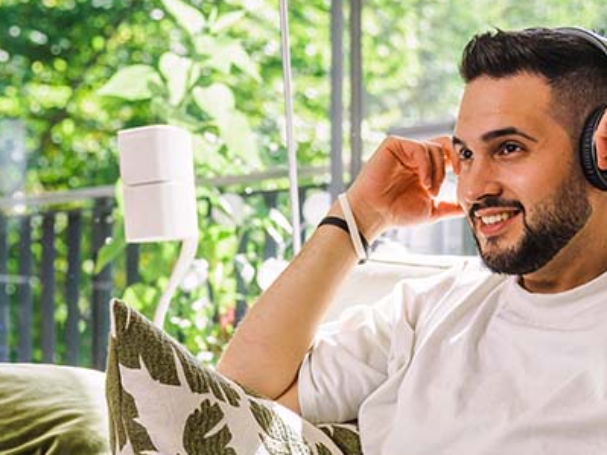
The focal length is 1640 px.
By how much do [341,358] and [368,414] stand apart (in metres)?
0.11

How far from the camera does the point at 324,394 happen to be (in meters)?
2.15

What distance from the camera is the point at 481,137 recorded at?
2.06m

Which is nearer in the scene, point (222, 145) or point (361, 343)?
point (361, 343)

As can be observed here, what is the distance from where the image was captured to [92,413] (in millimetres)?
2334

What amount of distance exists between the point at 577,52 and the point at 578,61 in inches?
0.4

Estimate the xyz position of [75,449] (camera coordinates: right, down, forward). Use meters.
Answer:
(-0.32, 0.31, 2.26)

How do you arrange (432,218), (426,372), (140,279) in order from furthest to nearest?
(140,279) > (432,218) > (426,372)

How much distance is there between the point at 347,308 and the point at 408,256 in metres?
0.27

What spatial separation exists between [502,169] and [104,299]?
2606mm

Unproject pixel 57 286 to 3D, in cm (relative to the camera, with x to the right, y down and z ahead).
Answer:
(-68, 16, 452)

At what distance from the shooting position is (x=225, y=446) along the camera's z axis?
1.98 metres

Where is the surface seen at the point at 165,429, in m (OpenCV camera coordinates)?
(-0.17, 0.25, 1.98)

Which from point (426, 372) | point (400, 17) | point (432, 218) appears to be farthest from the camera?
point (400, 17)

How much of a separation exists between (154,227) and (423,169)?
86 centimetres

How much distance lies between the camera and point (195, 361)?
6.69 feet

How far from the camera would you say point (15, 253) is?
449 centimetres

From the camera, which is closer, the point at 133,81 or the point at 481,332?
the point at 481,332

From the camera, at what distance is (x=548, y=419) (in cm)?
186

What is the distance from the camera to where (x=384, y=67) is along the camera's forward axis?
5.63m

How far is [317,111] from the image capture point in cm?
558

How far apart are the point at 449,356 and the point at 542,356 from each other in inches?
4.9

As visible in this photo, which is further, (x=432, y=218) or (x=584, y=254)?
(x=432, y=218)
